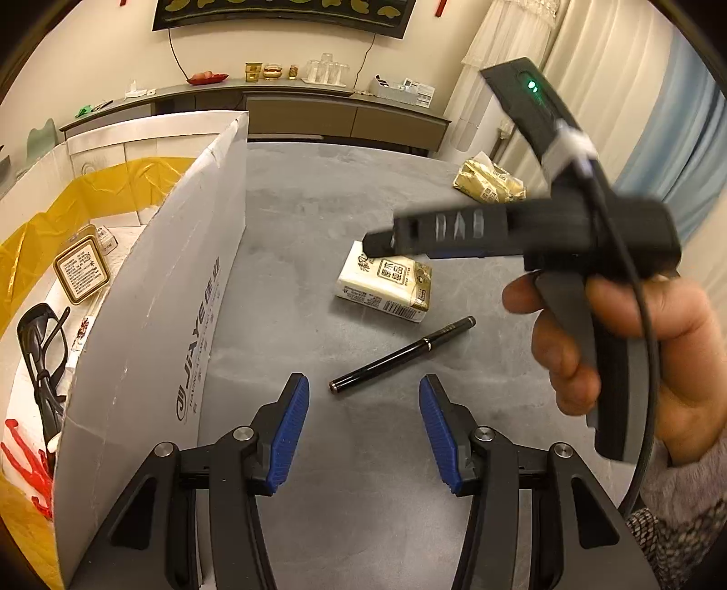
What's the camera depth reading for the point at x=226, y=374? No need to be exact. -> 16 centimetres
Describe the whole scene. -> A grey table in a room has a large white box on the left and some white and gold packets on top. On the right, a hand holds a dark device with a cable, and two black jaws with blue tips reach in from the bottom. Behind the table are a sideboard with glasses on it and pale curtains.
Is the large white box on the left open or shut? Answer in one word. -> Open
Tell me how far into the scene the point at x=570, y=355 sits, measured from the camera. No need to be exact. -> 8 centimetres
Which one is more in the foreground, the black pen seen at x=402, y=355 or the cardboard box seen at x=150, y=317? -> the cardboard box
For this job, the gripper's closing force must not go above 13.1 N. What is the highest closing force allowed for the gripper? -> The highest closing force allowed is 13.1 N.
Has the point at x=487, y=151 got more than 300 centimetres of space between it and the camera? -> no
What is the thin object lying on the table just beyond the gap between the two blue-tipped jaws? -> It is a black pen.
